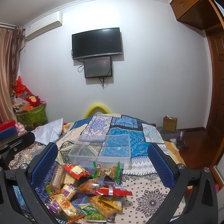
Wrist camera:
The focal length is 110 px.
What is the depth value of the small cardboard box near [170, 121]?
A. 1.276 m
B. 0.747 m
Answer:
A. 1.276 m
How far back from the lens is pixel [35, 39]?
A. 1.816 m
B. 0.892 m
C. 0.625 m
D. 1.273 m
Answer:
D. 1.273 m
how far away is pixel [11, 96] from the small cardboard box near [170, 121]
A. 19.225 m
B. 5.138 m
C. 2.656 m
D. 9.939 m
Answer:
C. 2.656 m
